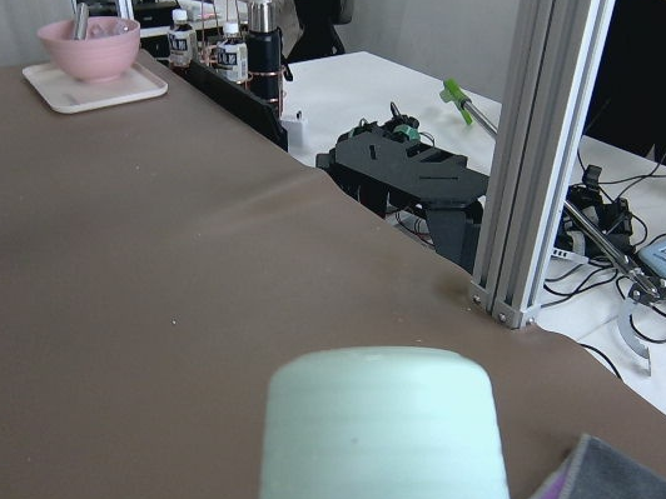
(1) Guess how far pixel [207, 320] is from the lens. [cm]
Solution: Somewhere near 58.1 cm.
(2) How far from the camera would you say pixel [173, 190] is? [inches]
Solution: 31.8 in, roughly.
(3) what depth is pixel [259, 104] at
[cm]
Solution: Roughly 96.8 cm from the viewpoint.
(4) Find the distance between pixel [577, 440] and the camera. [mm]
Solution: 463 mm, roughly.
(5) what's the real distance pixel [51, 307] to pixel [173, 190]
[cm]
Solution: approx 26.2 cm
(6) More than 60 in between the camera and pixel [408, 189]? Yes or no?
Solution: no
